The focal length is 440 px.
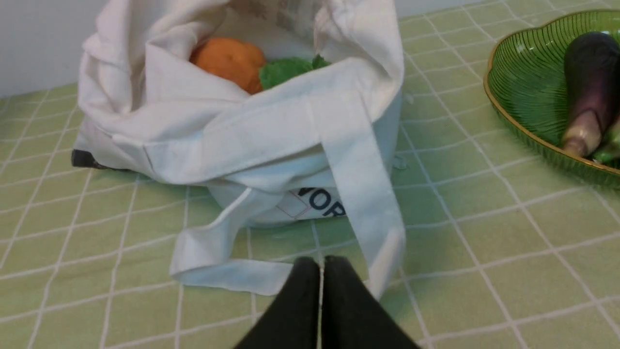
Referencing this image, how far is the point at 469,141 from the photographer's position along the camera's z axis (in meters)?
0.36

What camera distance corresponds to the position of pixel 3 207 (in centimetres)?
38.1

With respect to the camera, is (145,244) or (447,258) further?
(145,244)

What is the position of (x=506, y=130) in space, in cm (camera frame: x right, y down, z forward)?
(16.0, -4.1, 36.1)

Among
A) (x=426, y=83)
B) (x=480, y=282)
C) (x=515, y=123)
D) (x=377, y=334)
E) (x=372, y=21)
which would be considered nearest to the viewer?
(x=377, y=334)

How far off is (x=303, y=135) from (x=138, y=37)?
147 mm

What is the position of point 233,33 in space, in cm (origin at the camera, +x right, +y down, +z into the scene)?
(-6.8, -12.8, 38.2)

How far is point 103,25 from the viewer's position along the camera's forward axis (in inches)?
10.27

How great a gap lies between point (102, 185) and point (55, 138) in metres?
0.12

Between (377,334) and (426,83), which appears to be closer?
(377,334)

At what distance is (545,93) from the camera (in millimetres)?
392

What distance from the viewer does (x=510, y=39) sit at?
402mm

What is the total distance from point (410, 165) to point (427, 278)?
0.11m

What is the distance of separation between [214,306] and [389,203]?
138 millimetres

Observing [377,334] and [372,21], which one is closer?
[377,334]

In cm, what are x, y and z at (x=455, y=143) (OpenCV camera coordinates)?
(11.8, -3.0, 36.0)

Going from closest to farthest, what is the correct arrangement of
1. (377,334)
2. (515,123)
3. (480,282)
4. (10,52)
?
(377,334)
(480,282)
(515,123)
(10,52)

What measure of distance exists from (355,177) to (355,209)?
0.62 inches

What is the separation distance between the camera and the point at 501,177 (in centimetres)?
32.4

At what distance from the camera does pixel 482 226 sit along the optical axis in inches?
11.56

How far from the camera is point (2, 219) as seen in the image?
36.9 cm

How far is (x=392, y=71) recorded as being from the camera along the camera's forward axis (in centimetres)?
20.2

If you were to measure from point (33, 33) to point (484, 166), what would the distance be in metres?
0.50
